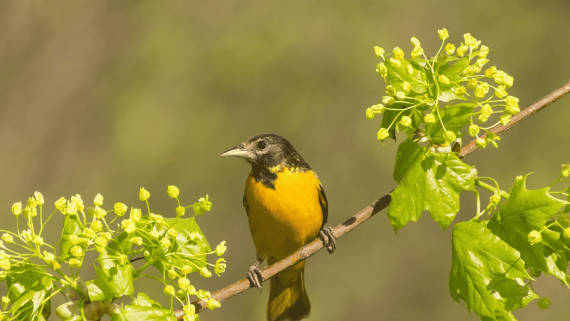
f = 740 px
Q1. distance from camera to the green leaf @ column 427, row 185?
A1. Roughly 417mm.

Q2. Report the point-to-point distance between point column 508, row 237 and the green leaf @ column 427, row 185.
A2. Roughly 53mm.

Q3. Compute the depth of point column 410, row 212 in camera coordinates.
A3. Roughly 416mm.

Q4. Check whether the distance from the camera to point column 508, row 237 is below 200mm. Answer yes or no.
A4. No.

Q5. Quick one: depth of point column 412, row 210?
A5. Roughly 417mm.

